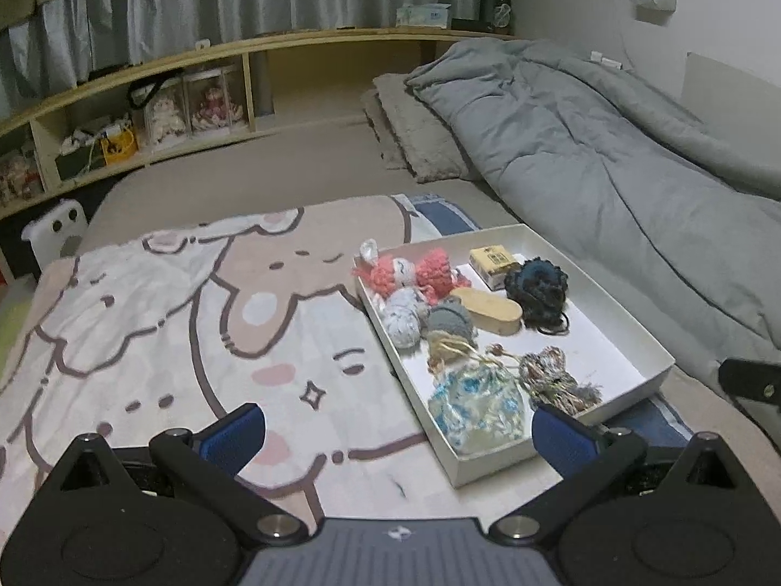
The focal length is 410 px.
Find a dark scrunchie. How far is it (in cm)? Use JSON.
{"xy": [538, 290], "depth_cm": 44.2}
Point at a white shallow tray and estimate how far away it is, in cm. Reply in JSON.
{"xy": [624, 329], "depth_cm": 42.0}
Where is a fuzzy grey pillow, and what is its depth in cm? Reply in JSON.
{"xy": [411, 134], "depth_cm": 86.1}
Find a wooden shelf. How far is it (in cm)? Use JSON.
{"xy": [127, 117], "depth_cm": 94.9}
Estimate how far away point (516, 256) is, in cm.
58.5
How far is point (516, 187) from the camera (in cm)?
69.2
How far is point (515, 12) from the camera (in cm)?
116.8
